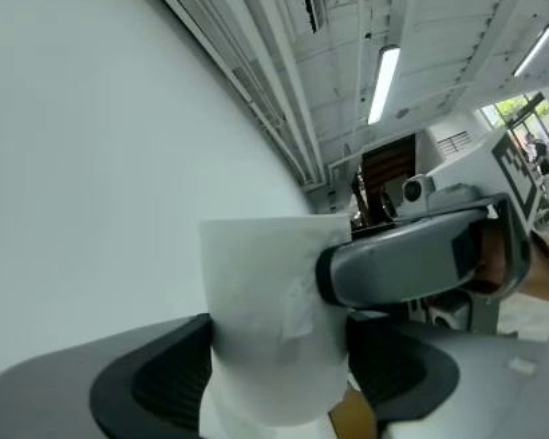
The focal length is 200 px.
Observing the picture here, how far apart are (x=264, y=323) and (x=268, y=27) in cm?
156.9

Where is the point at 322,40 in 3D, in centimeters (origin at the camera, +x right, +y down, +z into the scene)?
(40.9, -153.4, 136.0)

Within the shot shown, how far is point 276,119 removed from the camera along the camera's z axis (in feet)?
6.156

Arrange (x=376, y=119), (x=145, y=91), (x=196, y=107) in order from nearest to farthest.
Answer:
(x=145, y=91) < (x=196, y=107) < (x=376, y=119)

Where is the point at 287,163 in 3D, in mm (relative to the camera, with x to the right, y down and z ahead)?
(189, -825, 2919)

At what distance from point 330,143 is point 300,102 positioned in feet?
5.126

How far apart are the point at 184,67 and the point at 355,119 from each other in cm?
224.7

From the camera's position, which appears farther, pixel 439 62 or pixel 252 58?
pixel 439 62

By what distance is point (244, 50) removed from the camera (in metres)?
1.082

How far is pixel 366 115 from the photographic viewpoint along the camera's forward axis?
2505 mm

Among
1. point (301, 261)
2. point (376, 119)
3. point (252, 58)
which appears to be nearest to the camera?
point (301, 261)

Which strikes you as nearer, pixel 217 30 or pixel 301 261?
pixel 301 261

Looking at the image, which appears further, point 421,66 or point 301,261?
point 421,66

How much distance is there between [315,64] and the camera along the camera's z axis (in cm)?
160.4

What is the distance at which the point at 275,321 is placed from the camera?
9.1 cm

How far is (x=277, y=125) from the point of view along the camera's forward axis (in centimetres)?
196.5

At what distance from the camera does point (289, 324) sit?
0.296 feet

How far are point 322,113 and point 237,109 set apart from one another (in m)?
1.348

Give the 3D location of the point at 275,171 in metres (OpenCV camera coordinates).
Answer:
(0.007, -0.452, 1.879)

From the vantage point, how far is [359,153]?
3.283 m

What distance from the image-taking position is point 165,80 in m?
0.570

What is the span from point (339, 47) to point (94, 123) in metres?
2.052

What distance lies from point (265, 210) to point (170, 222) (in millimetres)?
751
